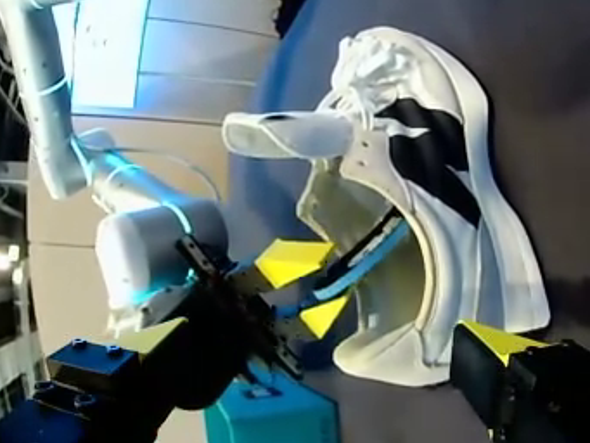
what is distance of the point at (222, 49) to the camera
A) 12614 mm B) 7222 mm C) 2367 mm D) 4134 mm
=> C
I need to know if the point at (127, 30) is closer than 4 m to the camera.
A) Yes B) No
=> A
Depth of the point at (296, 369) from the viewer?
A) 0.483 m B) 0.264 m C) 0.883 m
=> B
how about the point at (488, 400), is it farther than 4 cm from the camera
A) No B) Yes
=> B
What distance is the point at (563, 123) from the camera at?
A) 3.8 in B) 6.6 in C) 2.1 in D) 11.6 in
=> B
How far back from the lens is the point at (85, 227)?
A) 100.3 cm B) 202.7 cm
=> B
